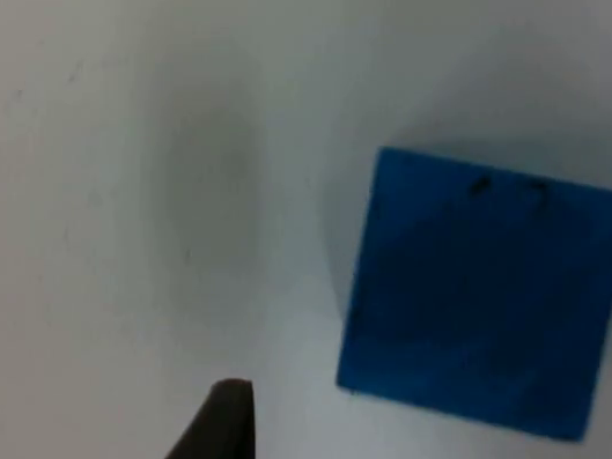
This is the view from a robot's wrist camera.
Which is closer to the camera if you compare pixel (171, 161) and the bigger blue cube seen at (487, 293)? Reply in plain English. Should be the bigger blue cube seen at (487, 293).
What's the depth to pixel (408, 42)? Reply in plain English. I'd estimate 177 millimetres.
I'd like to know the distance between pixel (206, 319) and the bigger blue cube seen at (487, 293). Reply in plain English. They're about 82 millimetres apart.
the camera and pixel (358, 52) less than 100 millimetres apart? No.
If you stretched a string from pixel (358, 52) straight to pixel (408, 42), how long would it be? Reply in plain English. approx 13 millimetres
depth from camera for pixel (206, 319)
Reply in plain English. 185 millimetres or so.
